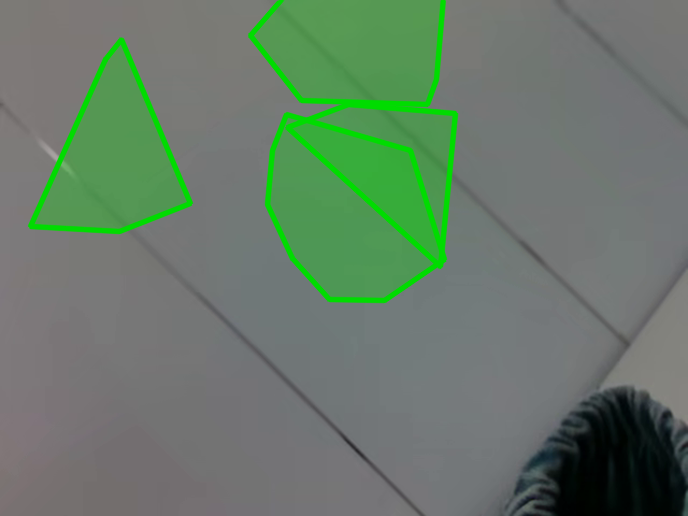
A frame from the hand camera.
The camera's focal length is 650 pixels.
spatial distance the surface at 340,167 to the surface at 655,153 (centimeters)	51.0
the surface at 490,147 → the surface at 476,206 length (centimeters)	9.6
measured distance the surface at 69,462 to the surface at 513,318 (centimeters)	59.5
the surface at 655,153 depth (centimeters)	103.3
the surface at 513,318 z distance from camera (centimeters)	92.2
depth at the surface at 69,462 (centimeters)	74.9
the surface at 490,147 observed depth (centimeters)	97.0
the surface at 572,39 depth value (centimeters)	104.6
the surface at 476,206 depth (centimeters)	94.6
